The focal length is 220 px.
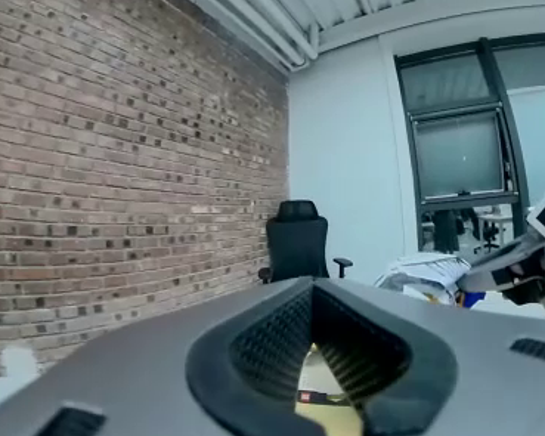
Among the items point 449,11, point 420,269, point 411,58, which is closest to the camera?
point 420,269

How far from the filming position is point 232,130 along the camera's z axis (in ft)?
5.17

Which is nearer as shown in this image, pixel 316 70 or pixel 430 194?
pixel 430 194

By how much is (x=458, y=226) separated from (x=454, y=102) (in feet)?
3.79

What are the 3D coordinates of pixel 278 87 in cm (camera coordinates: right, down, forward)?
(2.7, -130.6, 201.4)

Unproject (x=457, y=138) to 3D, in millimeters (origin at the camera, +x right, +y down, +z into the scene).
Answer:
(1675, -673, 1517)

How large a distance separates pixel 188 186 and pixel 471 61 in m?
2.81

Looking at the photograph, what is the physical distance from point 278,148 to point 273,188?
0.39m

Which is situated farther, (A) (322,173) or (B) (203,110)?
(A) (322,173)

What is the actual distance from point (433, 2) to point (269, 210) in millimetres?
2472

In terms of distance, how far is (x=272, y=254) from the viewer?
6.099 ft

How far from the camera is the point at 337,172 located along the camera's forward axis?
1866mm

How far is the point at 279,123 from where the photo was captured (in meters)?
2.05

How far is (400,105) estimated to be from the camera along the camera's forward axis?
1486 mm

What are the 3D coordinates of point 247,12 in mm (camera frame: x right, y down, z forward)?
(-248, -1467, 1218)

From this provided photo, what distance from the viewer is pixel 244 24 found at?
1.36 meters

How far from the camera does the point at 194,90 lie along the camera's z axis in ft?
4.23

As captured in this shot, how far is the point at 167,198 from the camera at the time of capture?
1.22m

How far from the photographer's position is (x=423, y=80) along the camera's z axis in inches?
65.20

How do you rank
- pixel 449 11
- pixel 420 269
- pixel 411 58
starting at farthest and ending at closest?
1. pixel 411 58
2. pixel 449 11
3. pixel 420 269

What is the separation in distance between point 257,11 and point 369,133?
1.37 m

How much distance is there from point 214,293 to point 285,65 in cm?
228.0
